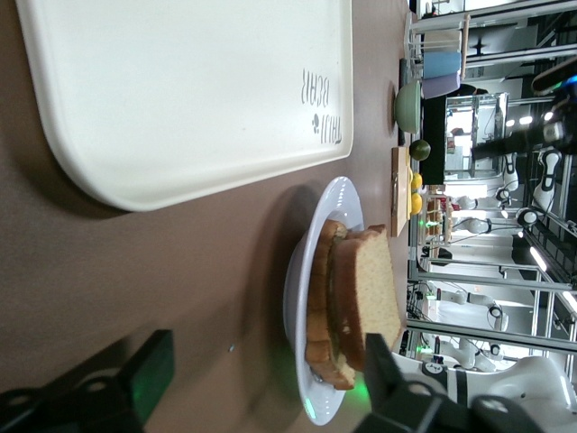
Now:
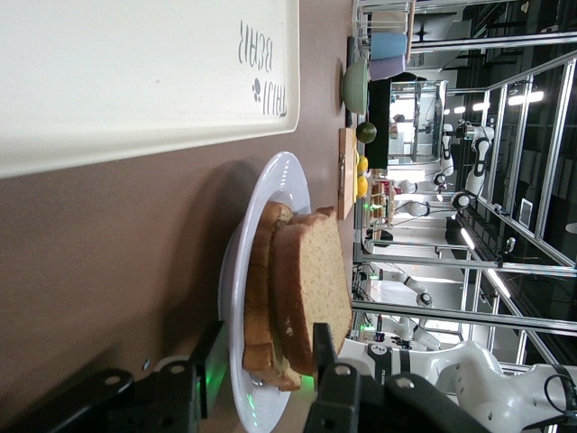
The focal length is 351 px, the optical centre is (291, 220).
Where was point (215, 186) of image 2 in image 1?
[282, 207]
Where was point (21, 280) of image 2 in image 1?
[163, 274]
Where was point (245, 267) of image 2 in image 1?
[308, 274]
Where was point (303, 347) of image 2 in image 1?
[358, 345]
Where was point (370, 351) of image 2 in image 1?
[424, 369]
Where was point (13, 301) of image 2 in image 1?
[159, 288]
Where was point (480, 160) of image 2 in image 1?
[549, 173]
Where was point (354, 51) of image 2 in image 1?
[407, 72]
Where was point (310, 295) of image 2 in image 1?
[364, 300]
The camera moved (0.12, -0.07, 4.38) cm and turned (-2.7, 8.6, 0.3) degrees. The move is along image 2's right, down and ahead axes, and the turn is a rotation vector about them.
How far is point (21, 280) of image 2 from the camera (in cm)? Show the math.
In image 1: (163, 274)
Lens distortion: small
With the camera's turn undone = (163, 274) rotated by (2.7, -8.6, -0.3) degrees = (101, 261)
Parallax in x = 101 − 21 = 80 px
Pixels from centre = 101 − 291 = -190 px
Depth = (focal length × move right − pixels from centre × move ahead) ÷ parallax = (351 × 0.12 − (-190) × 4.38) ÷ 80 = (42.12 − (-832.2)) ÷ 80 = 874.32 ÷ 80 = 10.9 cm
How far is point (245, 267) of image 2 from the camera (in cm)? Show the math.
In image 1: (308, 274)
Lens distortion: small
With the camera's turn undone = (308, 274) rotated by (2.7, -8.6, -0.3) degrees = (255, 257)
Parallax in x = 255 − 245 = 10 px
Pixels from centre = 255 − 291 = -36 px
Depth = (focal length × move right − pixels from centre × move ahead) ÷ parallax = (351 × 0.12 − (-36) × 4.38) ÷ 10 = (42.12 − (-157.68)) ÷ 10 = 199.8 ÷ 10 = 20.0 cm
